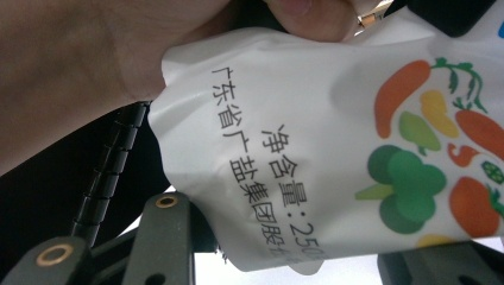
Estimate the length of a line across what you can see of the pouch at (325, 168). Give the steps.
Physical span: about 5.6 cm
Opposite edges: (325, 44), (325, 258)
Span in pixels = 258 - 44 = 214 px
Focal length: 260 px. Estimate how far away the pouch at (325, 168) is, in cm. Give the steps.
Distance = focal length * physical span / span in pixels = 260 * 5.6 / 214 = 6.8 cm
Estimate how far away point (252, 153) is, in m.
0.067
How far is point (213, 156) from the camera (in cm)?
7.3
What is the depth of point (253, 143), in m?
0.068
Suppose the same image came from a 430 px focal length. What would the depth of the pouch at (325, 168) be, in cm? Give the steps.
Distance = focal length * physical span / span in pixels = 430 * 5.6 / 214 = 11.3 cm
